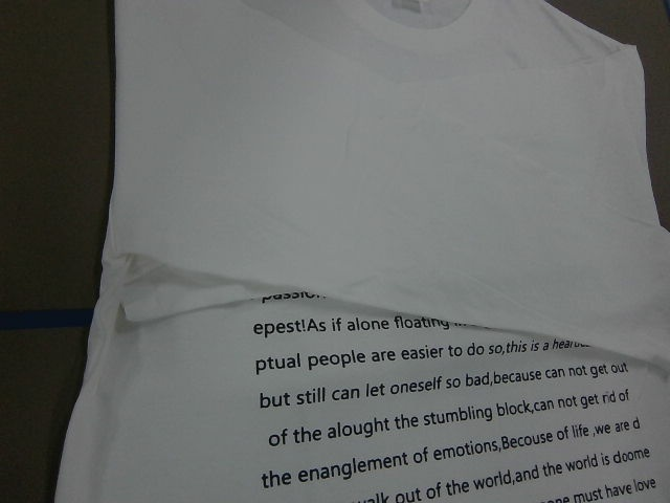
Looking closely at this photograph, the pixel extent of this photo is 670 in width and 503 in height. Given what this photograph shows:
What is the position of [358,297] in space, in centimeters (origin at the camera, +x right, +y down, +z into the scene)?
(1.6, 3.0, 33.7)

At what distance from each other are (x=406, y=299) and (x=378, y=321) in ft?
0.091

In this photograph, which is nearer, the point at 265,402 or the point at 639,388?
the point at 265,402

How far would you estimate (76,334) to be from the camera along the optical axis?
27.3 cm

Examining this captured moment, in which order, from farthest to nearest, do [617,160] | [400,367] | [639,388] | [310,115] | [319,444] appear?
[617,160], [639,388], [310,115], [400,367], [319,444]

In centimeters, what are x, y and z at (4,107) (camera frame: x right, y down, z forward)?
(-19.9, -8.8, 29.2)

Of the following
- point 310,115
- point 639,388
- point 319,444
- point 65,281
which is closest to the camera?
point 65,281

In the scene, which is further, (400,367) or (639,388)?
(639,388)

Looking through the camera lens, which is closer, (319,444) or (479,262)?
(319,444)

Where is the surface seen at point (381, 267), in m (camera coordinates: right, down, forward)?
(0.033, 0.010, 0.350)

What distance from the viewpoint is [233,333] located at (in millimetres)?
301

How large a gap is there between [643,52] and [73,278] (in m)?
0.611

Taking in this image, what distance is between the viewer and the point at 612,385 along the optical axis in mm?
395

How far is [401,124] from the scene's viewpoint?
39.3 cm

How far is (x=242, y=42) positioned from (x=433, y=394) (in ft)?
0.956

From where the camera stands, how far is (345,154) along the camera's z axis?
36.6 cm

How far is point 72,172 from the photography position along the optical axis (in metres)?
0.295

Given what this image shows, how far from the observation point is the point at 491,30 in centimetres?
46.4

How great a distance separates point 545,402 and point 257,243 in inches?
9.72

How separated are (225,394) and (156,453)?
0.156ft

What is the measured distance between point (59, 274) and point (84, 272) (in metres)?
0.013

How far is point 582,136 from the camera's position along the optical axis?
46.4 centimetres

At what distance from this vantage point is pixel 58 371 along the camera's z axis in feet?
0.870
